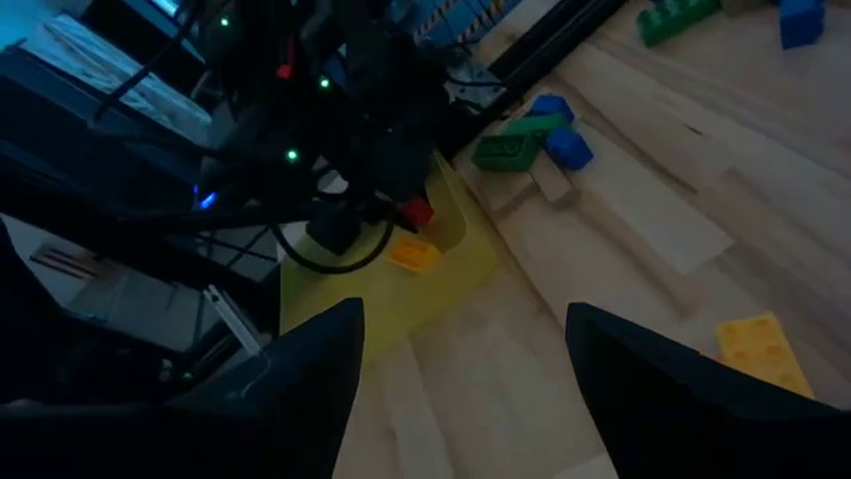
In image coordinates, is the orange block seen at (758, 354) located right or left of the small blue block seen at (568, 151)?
Right
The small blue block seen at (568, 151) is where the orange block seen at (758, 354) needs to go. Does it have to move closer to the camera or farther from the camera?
Farther
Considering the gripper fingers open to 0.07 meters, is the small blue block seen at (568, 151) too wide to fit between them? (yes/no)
No
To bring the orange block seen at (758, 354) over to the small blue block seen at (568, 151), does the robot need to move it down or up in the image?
Up
